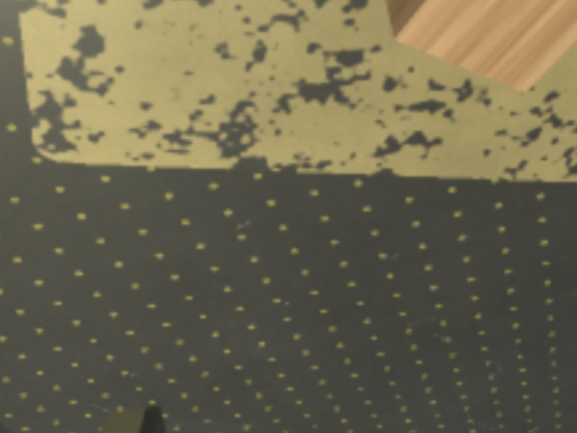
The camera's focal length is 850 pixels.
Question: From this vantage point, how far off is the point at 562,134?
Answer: 28.5 centimetres

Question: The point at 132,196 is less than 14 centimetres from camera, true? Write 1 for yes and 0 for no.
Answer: 0

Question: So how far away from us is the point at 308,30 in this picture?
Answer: 24.0 centimetres

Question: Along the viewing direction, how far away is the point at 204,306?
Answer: 35.7 centimetres

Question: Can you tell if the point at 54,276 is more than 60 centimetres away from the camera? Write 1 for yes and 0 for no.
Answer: 0

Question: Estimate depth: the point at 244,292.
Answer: 35.1 centimetres

